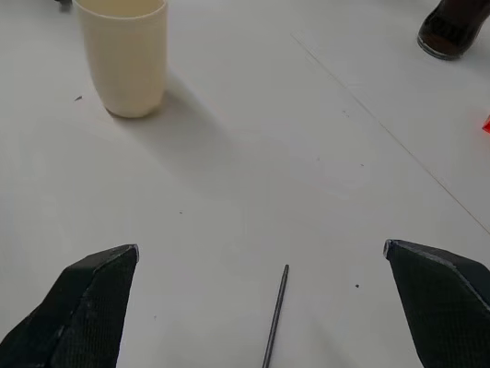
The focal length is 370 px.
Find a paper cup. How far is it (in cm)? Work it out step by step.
Position in the image: (122, 54)
Edge pixels: (87, 59), (166, 59)
Apparent size = 166 - 87 = 79 px
Actual size ≈ 5.4 cm
Depth = focal length × actual size / apparent size = 370 × 5.4 / 79 = 25.3 cm
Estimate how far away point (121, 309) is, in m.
0.088
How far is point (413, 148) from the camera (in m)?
0.317
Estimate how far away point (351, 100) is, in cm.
33.8
